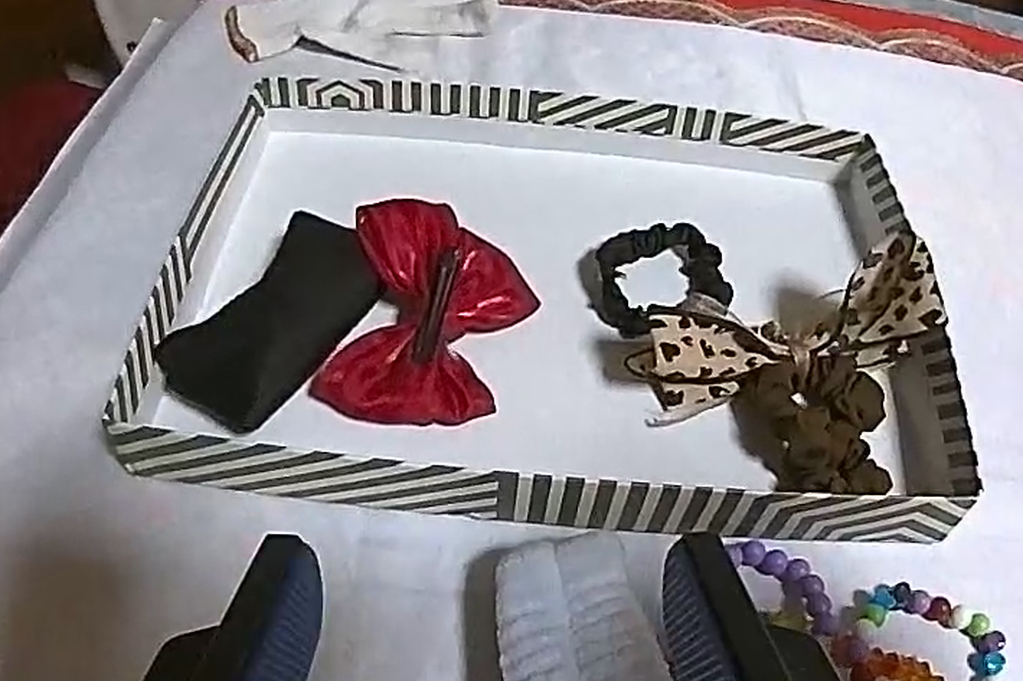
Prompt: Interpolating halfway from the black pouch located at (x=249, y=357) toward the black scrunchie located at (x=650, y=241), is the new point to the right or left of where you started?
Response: Right.

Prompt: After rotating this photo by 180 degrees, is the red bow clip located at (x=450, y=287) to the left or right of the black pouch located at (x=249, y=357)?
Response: Left.

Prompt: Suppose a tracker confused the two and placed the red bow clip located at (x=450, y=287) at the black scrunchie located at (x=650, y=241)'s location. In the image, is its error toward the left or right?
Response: Right.

